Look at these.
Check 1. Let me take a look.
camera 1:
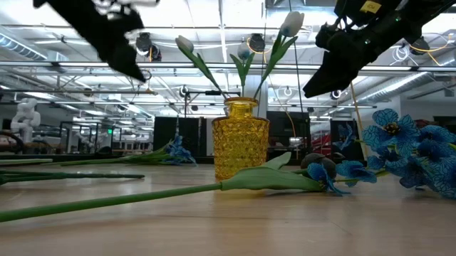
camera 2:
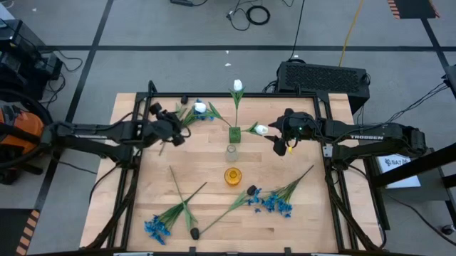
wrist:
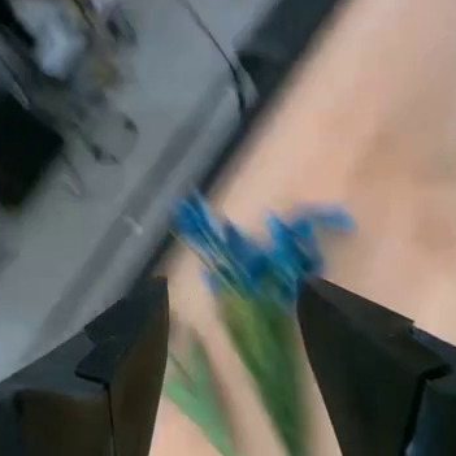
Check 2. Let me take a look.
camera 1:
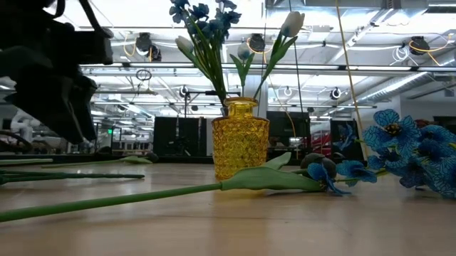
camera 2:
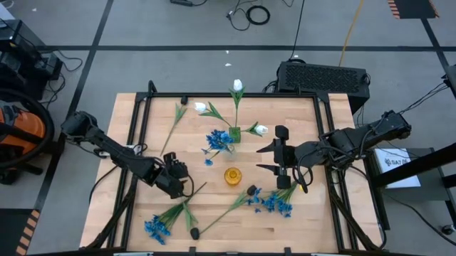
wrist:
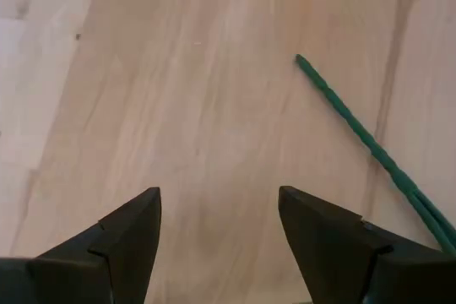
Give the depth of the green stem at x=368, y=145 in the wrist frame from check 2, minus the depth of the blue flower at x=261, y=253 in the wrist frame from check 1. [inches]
-6.7 in.
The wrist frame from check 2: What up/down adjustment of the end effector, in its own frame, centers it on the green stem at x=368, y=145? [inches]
Up 0.5 in.
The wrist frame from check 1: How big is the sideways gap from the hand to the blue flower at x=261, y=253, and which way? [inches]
Right 1.6 in.
